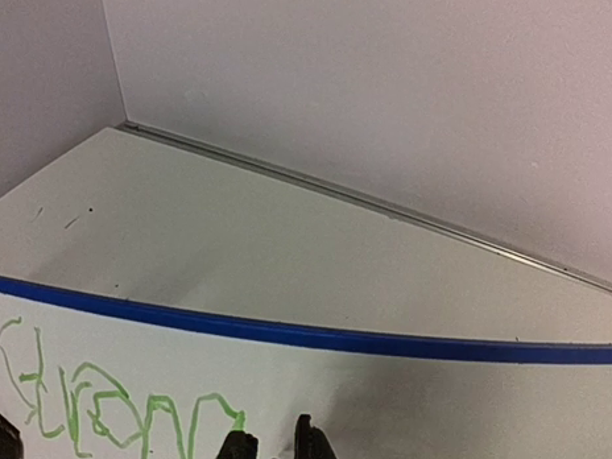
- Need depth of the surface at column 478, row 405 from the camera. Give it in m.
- 0.136 m.
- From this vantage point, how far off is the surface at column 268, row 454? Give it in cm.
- Depth: 14.8 cm.
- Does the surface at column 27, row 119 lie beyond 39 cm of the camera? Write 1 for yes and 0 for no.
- 1
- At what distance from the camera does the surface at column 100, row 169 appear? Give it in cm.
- I'd estimate 57.8 cm.
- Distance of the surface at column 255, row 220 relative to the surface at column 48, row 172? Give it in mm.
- Around 328 mm, point to point.
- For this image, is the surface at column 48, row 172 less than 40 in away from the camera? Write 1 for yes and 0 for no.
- 1
